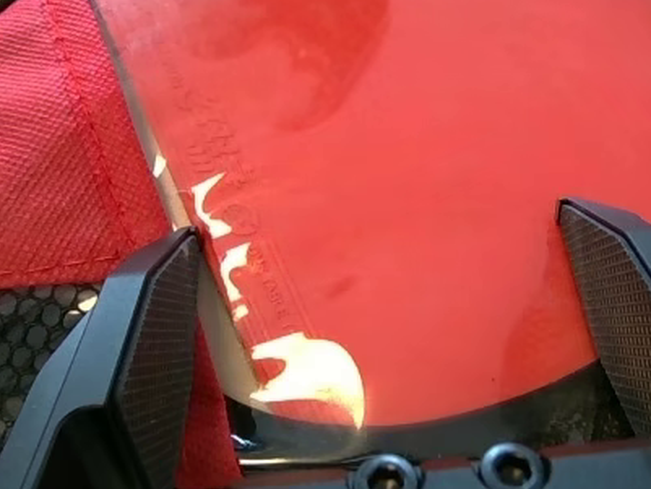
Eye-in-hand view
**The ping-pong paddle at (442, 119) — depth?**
It's 12.7 cm away.

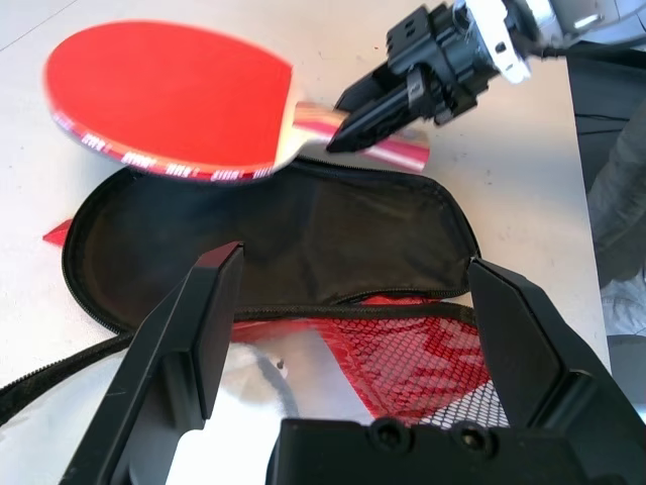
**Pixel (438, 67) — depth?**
It's 23.5 cm away.

